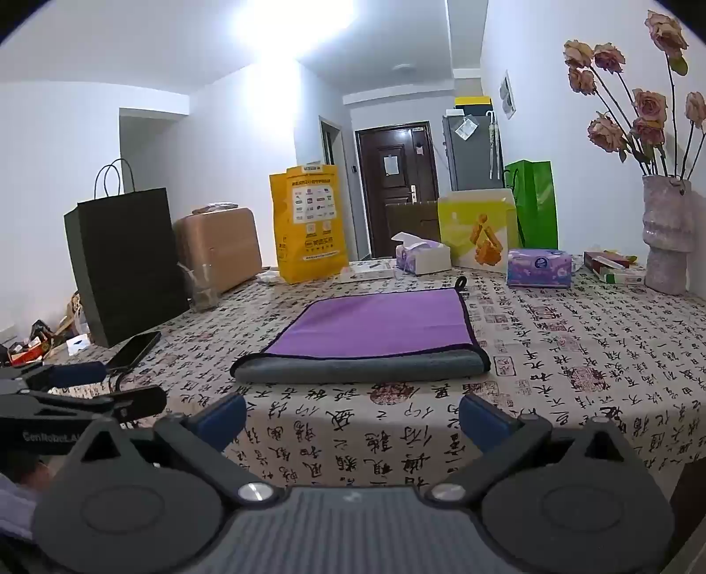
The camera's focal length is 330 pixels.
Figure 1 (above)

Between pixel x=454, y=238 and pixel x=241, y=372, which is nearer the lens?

Pixel x=241, y=372

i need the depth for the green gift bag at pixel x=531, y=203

Roughly 68.0 cm

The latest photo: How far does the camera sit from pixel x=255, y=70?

Roughly 267.9 cm

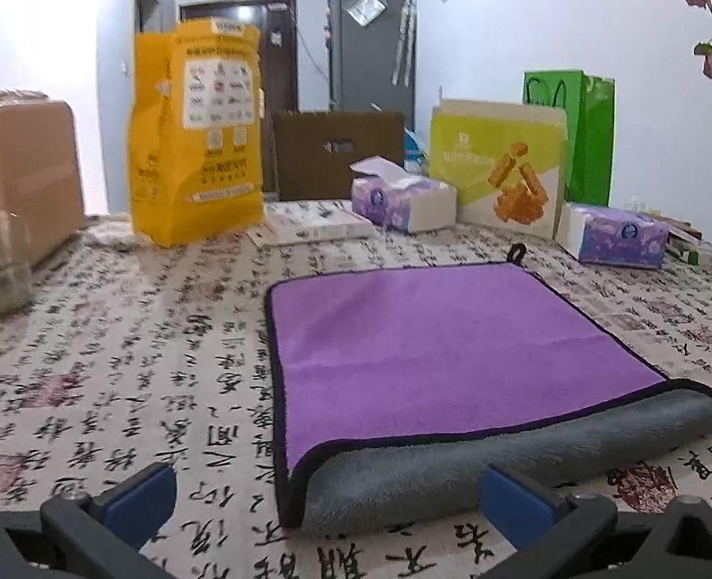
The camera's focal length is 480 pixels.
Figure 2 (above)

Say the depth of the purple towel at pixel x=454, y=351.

Roughly 35.6 cm

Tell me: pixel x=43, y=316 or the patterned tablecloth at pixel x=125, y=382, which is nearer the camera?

The patterned tablecloth at pixel x=125, y=382

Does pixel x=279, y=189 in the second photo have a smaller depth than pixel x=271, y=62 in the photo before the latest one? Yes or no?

Yes

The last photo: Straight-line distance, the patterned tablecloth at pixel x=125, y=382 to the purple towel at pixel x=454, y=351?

Roughly 24.4 cm

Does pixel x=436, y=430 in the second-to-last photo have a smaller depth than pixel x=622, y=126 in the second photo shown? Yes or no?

Yes

